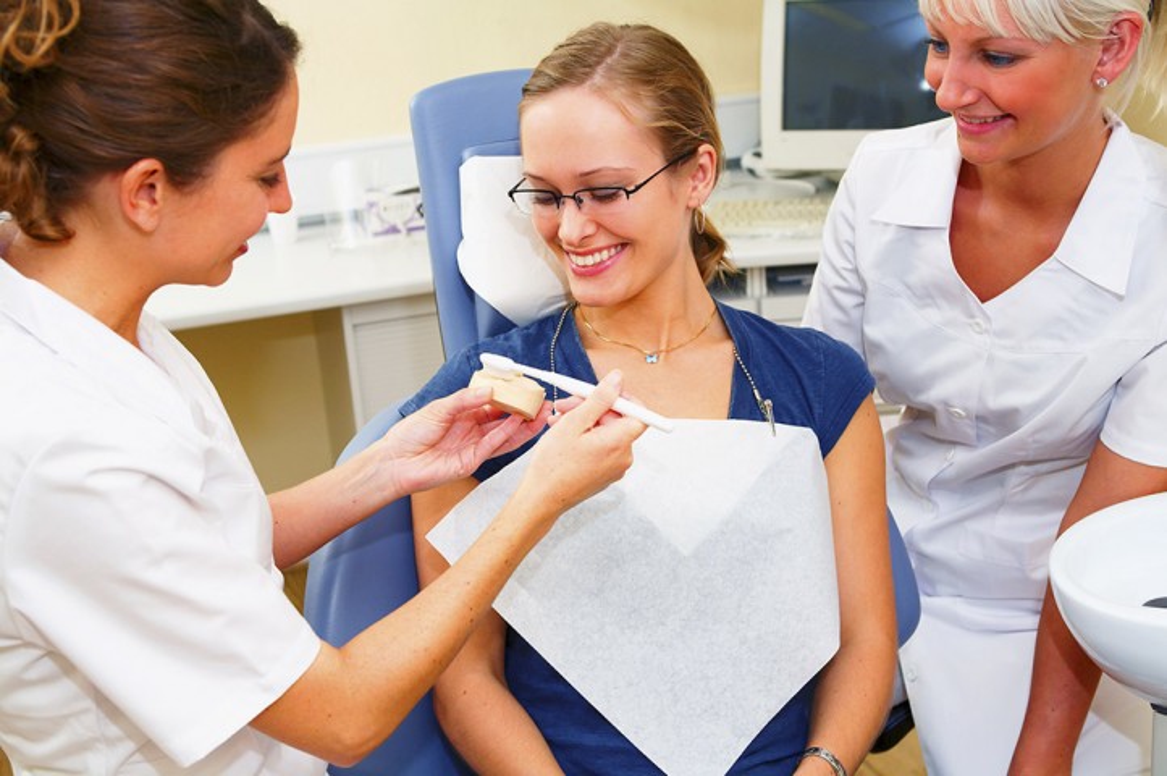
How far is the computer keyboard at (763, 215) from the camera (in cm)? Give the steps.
Endpoints: (708, 216), (828, 210)
Real span ≈ 24.8 cm
Apparent span = √((828 − 708)² + (216 − 210)²) = 120 px
Focal length ≈ 1260 px
Distance = focal length × real span ÷ apparent span = 1260 × 24.8 ÷ 120 = 260.4 cm
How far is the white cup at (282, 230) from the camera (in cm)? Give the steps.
Endpoints: (283, 213), (283, 244)
Real span ≈ 6.7 cm
Apparent span = 244 − 213 = 31 px
Distance = focal length × real span ÷ apparent span = 1260 × 6.7 ÷ 31 = 272.3 cm
